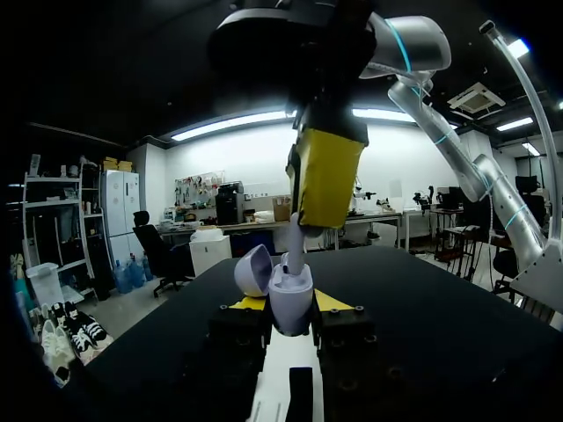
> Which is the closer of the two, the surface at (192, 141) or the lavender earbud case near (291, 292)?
the lavender earbud case near (291, 292)
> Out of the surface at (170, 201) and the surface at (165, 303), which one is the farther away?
the surface at (170, 201)
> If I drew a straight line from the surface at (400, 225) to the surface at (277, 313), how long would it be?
2.61 m
